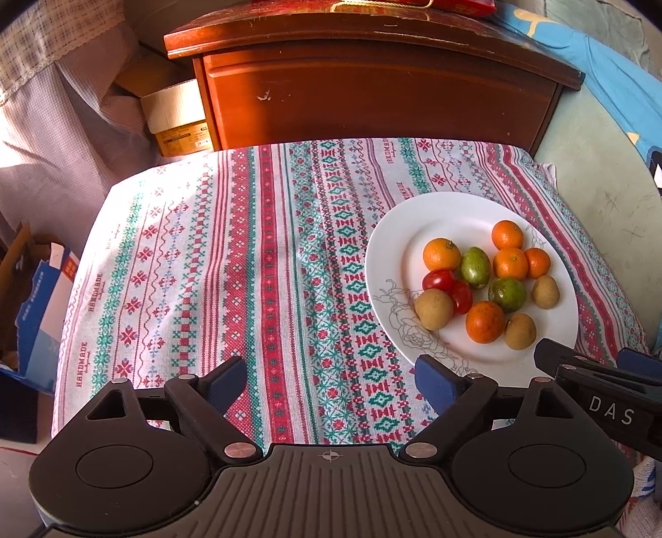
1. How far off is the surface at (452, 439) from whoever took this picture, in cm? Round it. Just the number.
6
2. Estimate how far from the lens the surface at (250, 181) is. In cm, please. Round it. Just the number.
30
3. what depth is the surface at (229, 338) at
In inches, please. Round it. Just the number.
8
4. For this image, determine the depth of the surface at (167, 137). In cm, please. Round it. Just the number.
42
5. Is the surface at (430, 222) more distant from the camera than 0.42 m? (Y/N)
N.
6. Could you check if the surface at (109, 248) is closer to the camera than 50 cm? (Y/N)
Y.
